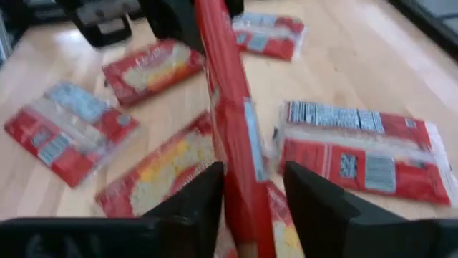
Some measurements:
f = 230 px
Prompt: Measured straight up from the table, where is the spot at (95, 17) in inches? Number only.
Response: 5.5

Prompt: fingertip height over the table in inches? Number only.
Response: 5.1

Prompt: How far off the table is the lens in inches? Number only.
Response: 9.1

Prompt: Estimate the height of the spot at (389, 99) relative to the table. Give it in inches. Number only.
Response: 0.0

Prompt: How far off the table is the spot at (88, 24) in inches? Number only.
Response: 5.4

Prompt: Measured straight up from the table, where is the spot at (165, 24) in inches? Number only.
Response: 5.3

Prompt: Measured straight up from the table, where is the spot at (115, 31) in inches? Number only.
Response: 5.1

